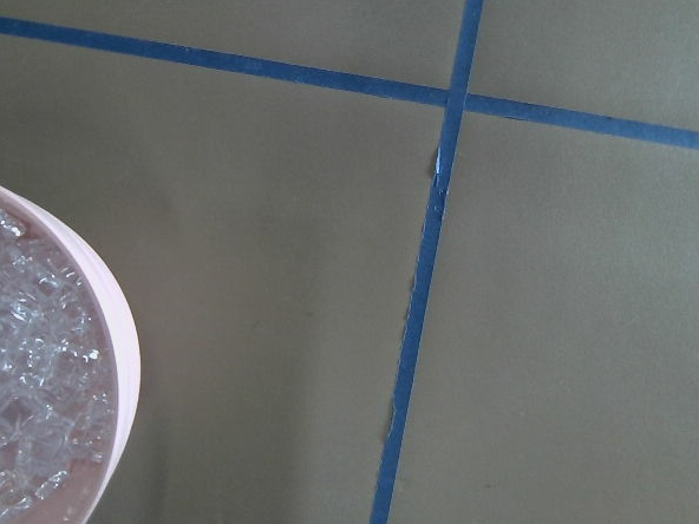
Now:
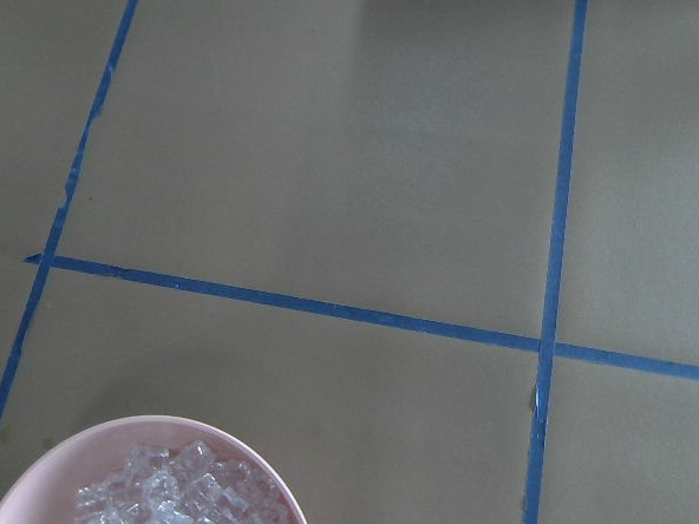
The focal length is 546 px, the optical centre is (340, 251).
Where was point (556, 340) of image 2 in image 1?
[469, 91]
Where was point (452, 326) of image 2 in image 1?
[338, 74]
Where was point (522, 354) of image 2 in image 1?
[424, 109]
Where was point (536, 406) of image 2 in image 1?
[436, 173]
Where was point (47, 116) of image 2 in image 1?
out of view
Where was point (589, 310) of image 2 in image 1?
[515, 52]
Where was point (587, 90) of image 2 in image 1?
out of view
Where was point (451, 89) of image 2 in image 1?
out of view
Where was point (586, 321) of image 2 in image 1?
[509, 66]
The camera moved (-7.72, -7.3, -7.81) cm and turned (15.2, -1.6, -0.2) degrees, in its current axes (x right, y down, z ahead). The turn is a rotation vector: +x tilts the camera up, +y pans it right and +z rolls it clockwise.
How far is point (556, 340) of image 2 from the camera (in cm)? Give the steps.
Same point in image 1: (469, 91)
Lens distortion: small
Without the rotation = (469, 91) rotated by (-15.2, 1.6, 0.2) degrees = (480, 240)
Parallax in y = 240 − 340 = -100 px
Pixels from centre = 240 − 251 = -11 px
Depth = (focal length × move down − pixels from centre × move ahead) / parallax = (546 × (-7.3) − (-11) × (-7.81)) / (-100) = (-3985.8 − 85.91) / (-100) = -4071.71 / (-100) = 40.7 cm
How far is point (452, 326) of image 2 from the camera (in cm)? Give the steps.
Same point in image 1: (338, 74)
Lens distortion: small
Without the rotation = (338, 74) rotated by (-15.2, 1.6, 0.2) degrees = (353, 225)
Parallax in y = 225 − 326 = -101 px
Pixels from centre = 225 − 251 = -26 px
Depth = (focal length × move down − pixels from centre × move ahead) / parallax = (546 × (-7.3) − (-26) × (-7.81)) / (-101) = (-3985.8 − 203.06) / (-101) = -4188.86 / (-101) = 41.5 cm
